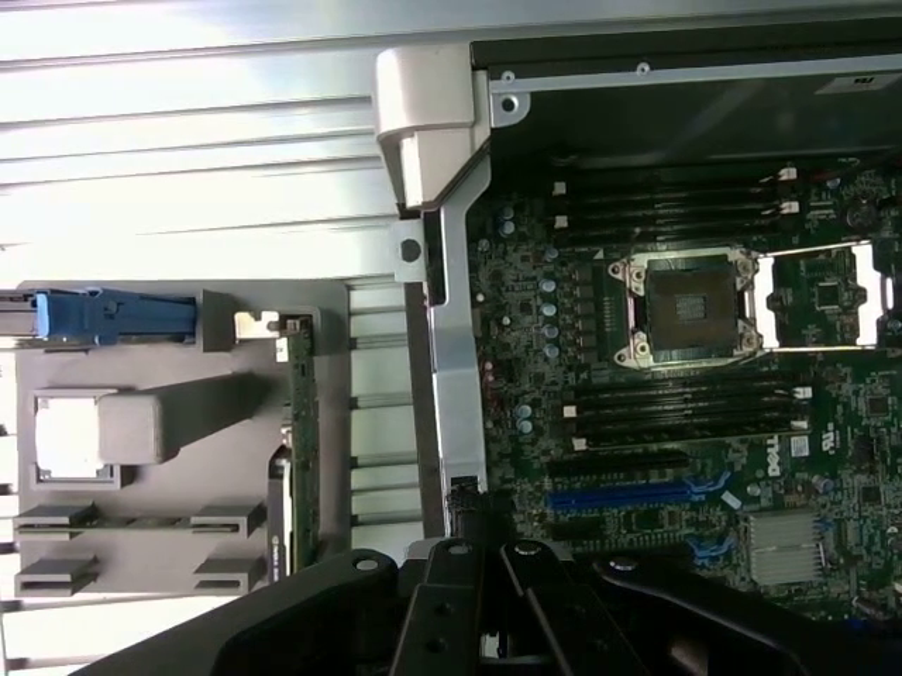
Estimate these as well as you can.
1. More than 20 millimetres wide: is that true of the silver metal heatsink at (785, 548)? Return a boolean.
true
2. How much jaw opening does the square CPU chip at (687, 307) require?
about 57 millimetres
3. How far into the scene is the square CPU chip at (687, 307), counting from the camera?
about 351 millimetres
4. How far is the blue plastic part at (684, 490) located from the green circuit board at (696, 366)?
about 80 millimetres
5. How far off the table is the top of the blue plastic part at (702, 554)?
about 17 millimetres
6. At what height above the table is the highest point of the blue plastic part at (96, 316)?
about 163 millimetres
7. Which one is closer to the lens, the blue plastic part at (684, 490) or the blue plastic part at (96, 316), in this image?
the blue plastic part at (96, 316)
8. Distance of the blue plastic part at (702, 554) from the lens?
about 351 millimetres
